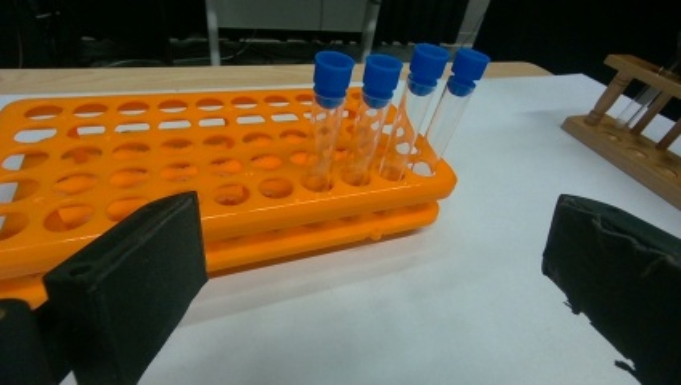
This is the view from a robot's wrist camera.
Which is farther from the spot the photo was taken from, the surface at (236, 32) or the orange tube rack seen at (199, 172)? -> The surface at (236, 32)
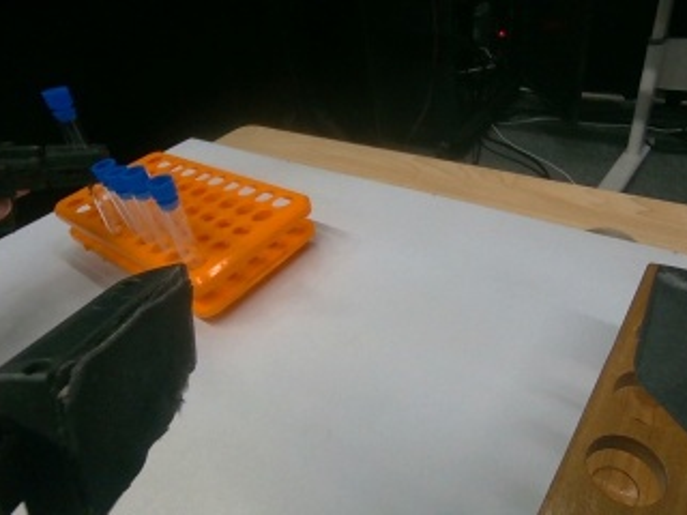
Which is farther from the spot the photo was taken from, the surface at (600, 232) or the surface at (625, 423)? -> The surface at (600, 232)
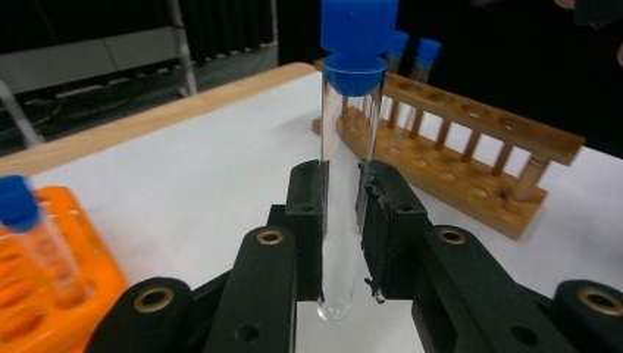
Which is farther from the spot the photo was taken from, the blue cap seen at (356, 30) or the surface at (544, 205)? -> The surface at (544, 205)
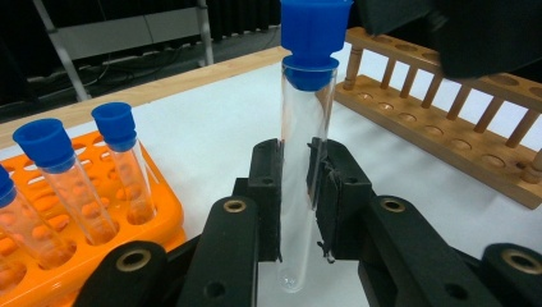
Which is farther from the spot the photo was taken from, the surface at (40, 260) or the blue cap seen at (315, 32)? -> The surface at (40, 260)
